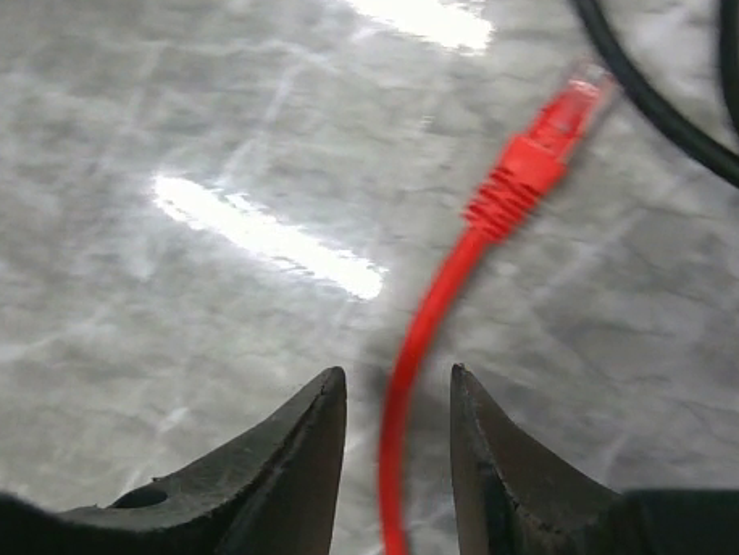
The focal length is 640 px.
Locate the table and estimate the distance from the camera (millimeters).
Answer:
[83, 120], 166 millimeters

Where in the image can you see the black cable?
[638, 87]

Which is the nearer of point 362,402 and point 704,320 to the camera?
point 704,320

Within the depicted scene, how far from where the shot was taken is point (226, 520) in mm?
68

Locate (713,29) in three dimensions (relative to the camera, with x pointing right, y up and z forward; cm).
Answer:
(7.3, 5.3, 13.1)

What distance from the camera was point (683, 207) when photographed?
139 millimetres

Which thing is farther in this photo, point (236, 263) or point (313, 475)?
point (236, 263)

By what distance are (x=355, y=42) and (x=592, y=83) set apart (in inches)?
2.13

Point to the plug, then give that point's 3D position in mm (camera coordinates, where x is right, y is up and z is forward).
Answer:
(559, 120), at (41, 34, 136)

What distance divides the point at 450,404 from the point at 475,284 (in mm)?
30

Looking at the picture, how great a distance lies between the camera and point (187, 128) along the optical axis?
0.161 metres

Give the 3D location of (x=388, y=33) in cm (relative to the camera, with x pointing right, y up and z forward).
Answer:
(0.4, 5.5, 14.6)

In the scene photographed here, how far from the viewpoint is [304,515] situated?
103 mm

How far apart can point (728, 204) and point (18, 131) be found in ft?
0.573

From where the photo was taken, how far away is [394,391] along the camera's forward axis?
15.9 cm

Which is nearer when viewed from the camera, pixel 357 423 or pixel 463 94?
pixel 463 94

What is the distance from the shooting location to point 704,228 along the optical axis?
0.138 meters

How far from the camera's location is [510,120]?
0.144 meters

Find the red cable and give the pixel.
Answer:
(425,317)

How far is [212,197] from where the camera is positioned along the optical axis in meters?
0.163

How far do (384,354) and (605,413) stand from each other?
2.23 inches
